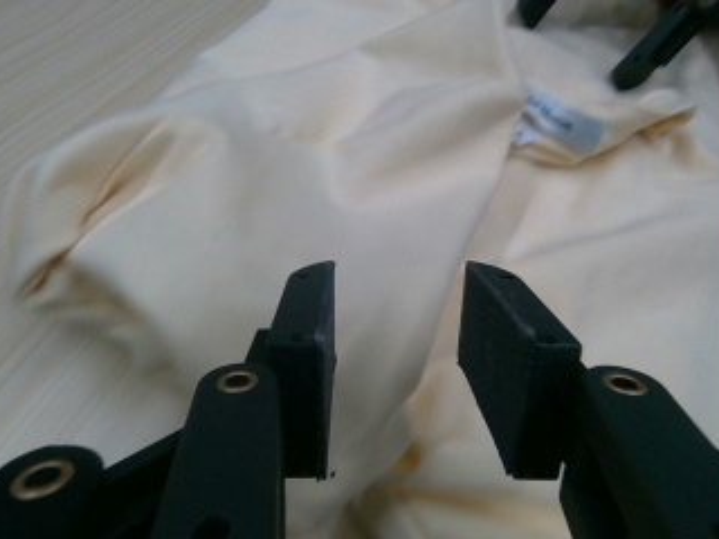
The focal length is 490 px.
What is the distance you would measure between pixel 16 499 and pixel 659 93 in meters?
0.287

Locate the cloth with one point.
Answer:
(252,169)

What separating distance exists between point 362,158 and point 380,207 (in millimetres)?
22

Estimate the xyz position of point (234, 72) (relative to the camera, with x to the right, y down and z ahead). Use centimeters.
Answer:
(-6.4, -10.1, 25.0)

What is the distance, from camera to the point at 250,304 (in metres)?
0.163

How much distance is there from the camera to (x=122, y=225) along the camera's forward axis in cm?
16.7

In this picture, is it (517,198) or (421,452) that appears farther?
(517,198)

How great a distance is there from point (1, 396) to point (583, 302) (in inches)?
8.05

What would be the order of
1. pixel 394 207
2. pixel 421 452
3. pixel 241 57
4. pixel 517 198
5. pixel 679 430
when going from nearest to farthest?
pixel 679 430
pixel 421 452
pixel 394 207
pixel 517 198
pixel 241 57

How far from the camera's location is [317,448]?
0.080 m

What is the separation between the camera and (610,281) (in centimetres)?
19.2

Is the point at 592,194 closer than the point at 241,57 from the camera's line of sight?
Yes

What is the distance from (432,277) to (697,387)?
9.9cm

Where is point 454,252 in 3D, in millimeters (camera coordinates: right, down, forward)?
(35, -6, 180)

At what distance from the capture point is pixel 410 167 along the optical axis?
194 millimetres

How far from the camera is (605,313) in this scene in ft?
0.603

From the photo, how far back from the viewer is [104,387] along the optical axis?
15.7 cm

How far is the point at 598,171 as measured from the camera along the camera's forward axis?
0.228m
